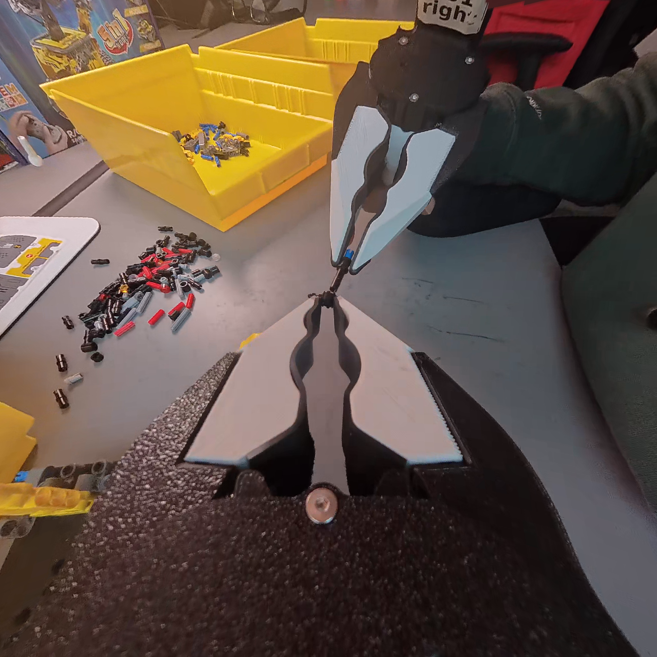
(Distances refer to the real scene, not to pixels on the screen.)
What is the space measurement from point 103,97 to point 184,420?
0.523 meters

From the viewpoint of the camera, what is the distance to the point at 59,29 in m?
0.414

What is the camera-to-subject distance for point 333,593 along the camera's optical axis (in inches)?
1.65

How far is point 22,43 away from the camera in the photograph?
392 millimetres

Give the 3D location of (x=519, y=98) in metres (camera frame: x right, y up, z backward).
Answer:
(0.157, 0.189, -0.228)

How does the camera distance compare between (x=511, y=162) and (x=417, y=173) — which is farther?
(x=511, y=162)

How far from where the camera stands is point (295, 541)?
4.7 centimetres

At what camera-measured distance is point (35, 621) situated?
4.77 inches

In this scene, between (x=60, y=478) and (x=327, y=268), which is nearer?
(x=60, y=478)

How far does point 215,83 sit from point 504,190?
0.445m

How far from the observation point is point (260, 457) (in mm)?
65

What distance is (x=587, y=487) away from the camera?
0.157m

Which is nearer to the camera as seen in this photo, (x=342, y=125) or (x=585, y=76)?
(x=342, y=125)

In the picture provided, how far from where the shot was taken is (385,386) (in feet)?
0.274

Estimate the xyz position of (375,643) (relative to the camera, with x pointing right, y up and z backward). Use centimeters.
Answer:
(0.6, -4.3, -3.8)

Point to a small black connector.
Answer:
(324,296)

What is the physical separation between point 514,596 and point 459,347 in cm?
19.0

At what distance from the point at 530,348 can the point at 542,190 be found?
0.184 metres
